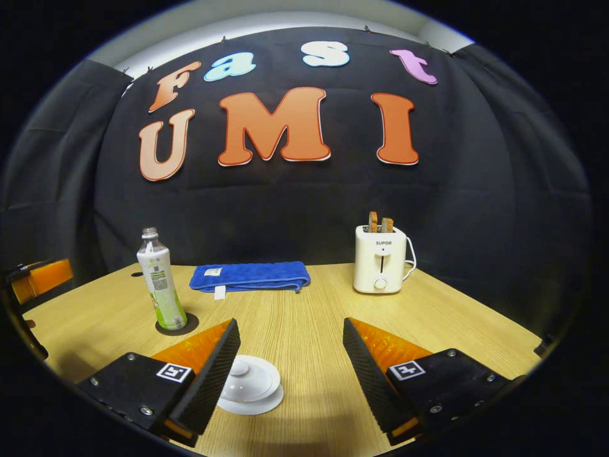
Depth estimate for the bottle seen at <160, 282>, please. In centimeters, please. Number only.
26.4
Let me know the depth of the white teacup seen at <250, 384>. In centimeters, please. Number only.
13.3
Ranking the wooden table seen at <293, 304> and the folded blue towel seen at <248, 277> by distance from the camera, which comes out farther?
folded blue towel
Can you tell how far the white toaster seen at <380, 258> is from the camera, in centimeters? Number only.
44.9
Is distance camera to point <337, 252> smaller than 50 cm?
nope
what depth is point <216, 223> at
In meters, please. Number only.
0.672
